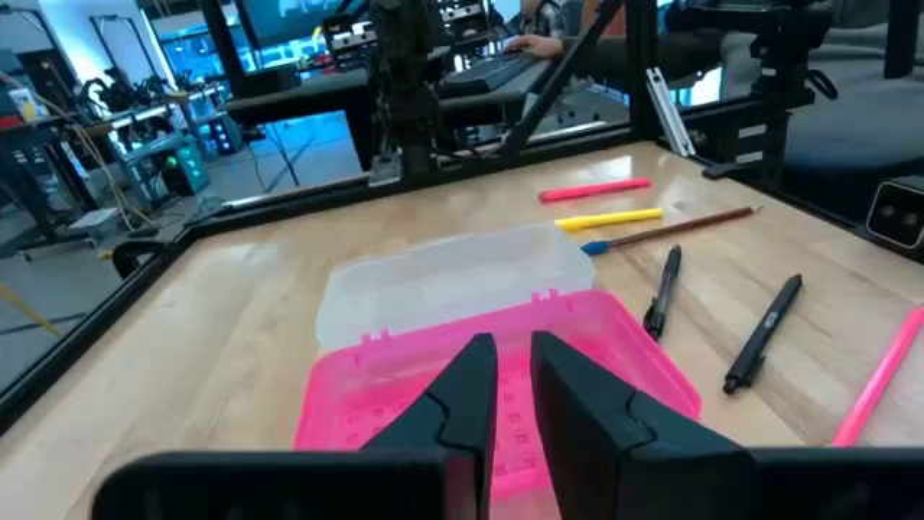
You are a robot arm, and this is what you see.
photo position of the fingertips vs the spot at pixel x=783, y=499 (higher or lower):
higher
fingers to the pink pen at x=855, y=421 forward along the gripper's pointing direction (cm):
11
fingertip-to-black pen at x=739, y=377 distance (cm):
24
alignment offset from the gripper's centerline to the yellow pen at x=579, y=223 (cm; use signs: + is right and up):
11, -8
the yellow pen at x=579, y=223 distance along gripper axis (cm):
40
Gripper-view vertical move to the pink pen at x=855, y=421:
down
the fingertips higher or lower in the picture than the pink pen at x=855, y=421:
higher
